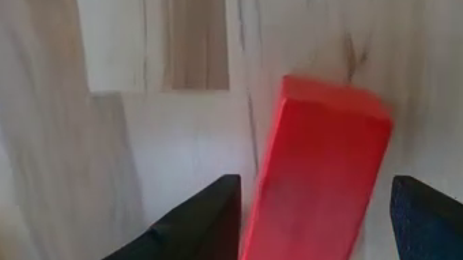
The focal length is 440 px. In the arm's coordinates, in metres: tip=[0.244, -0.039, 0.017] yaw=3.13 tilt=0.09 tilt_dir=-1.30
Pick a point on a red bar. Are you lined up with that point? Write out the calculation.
Red bar: pixel (332, 123)
Spot straight below the gripper: (323, 192)
Gap right in the picture ≈ 0.002 m
Gap up in the picture ≈ 0.018 m
Picture right, in the arm's axes = (cos(yaw), sin(yaw)) = (cos(3.13), sin(3.13)) = (-1.000, 0.012)
Picture up, in the arm's axes = (-sin(yaw), cos(yaw)) = (-0.012, -1.000)
Move = gap right · picture right + gap up · picture up = 0.002 · (-1.000, 0.012) + 0.018 · (-0.012, -1.000) = (-0.002, -0.018) m
Target = tip + move = (0.244, -0.039) + (-0.002, -0.018) = (0.242, -0.057) m
Distance to move = √((-0.002)² + (-0.018)²) = 0.018 m
Lined up (within 0.02 m)? 0.018 < 0.02, so yes
